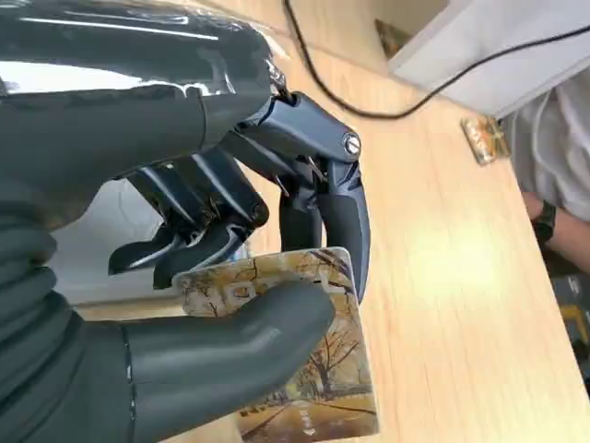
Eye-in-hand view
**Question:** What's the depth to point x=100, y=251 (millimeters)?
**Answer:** 209

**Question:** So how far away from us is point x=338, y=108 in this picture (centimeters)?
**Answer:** 33.1

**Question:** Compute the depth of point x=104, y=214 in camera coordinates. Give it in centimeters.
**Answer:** 21.5

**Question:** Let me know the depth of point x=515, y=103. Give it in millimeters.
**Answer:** 489

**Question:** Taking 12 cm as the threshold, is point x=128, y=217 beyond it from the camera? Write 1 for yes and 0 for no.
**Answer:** 1

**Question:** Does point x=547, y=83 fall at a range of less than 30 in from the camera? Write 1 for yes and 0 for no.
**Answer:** 1

